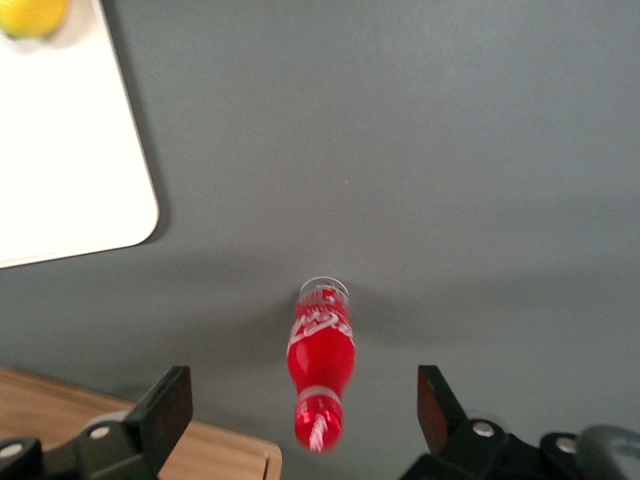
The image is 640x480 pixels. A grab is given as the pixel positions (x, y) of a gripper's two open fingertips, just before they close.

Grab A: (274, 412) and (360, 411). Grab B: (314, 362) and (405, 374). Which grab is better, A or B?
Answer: A

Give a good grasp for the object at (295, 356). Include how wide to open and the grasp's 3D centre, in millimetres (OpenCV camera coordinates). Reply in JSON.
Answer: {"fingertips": [[277, 385], [358, 383]], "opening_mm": 49, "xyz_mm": [-4, 88, 235]}

